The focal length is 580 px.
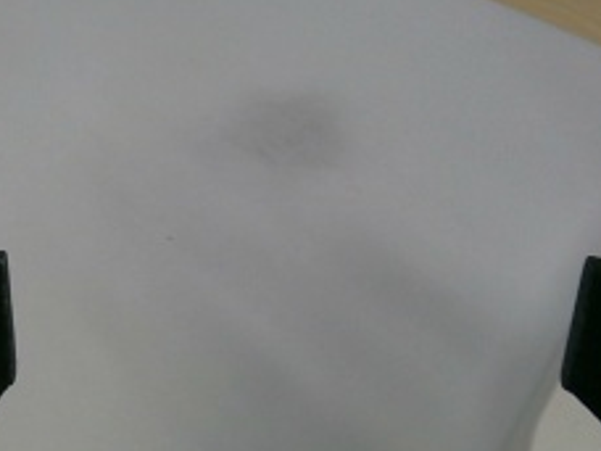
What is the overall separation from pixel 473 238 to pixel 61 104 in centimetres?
22.3

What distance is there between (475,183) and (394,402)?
0.113 m

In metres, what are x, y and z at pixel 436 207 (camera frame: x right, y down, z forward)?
(0.061, -0.008, 0.271)

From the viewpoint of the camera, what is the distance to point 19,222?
262mm

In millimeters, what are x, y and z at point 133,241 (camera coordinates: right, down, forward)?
(-77, 7, 258)

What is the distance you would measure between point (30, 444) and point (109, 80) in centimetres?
19.7

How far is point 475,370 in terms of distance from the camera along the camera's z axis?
0.230 metres

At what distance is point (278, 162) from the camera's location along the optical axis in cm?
28.4

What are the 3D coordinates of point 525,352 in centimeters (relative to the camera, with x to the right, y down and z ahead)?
(8.7, 4.9, 23.5)

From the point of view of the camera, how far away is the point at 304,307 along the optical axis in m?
0.243

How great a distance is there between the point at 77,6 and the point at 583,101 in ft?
0.972

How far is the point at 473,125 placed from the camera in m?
0.298

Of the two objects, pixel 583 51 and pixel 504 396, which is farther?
pixel 583 51

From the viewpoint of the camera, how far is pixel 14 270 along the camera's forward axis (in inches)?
9.79

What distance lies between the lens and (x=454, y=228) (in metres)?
0.265

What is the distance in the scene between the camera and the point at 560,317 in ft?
0.799

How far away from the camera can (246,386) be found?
0.224 metres

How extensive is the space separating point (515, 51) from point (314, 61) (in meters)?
0.108

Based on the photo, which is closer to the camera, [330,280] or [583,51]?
[330,280]

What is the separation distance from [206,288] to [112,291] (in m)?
0.042

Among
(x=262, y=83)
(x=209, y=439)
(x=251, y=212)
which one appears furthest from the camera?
(x=262, y=83)

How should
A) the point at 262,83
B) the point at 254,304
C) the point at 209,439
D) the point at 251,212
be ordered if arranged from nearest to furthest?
the point at 209,439, the point at 254,304, the point at 251,212, the point at 262,83

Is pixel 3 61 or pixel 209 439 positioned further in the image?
pixel 3 61
